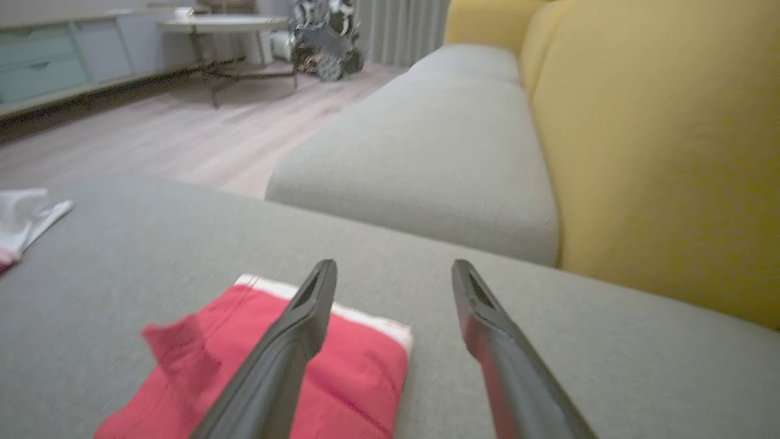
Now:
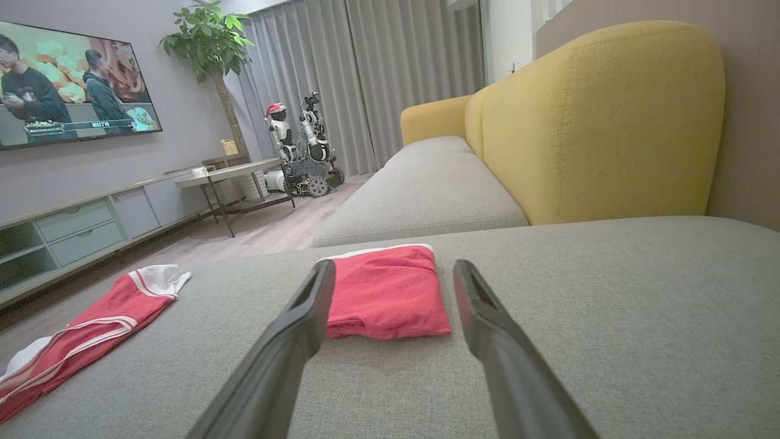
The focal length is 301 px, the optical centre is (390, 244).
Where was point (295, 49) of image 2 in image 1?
out of view
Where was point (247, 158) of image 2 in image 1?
[252, 7]
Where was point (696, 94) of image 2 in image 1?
out of view
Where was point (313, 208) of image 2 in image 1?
[316, 96]
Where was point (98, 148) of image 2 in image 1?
out of view
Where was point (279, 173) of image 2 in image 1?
[288, 37]
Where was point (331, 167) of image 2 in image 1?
[351, 46]
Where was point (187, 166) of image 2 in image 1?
[177, 3]
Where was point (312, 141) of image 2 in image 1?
[333, 7]
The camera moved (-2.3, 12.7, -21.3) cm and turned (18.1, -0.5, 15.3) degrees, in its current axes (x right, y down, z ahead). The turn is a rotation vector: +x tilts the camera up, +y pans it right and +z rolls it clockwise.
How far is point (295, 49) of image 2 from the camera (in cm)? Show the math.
Same point in image 1: out of view, so can't triangulate
Estimated depth ≈ 354.5 cm
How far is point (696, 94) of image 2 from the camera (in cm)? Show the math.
Same point in image 1: out of view, so can't triangulate
Estimated depth ≈ 48.8 cm
